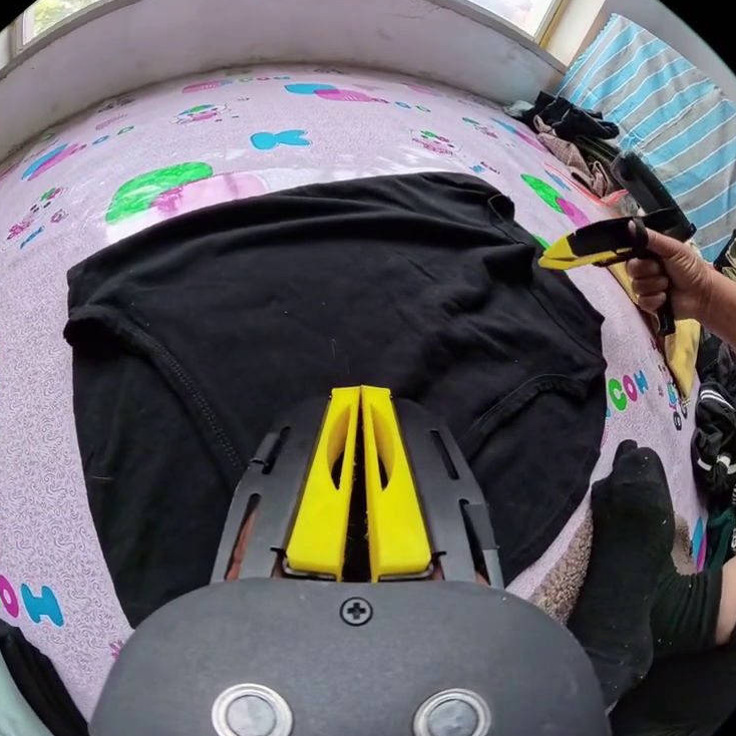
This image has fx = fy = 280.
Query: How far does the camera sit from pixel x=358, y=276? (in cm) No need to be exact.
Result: 21 centimetres
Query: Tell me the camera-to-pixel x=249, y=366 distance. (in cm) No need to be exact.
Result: 16 centimetres
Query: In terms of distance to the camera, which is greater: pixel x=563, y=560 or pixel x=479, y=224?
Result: pixel x=479, y=224
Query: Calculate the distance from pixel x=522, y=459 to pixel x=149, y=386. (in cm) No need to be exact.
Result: 26 centimetres
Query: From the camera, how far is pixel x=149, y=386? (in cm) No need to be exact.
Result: 14 centimetres
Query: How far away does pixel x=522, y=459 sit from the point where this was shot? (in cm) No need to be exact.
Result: 18 centimetres
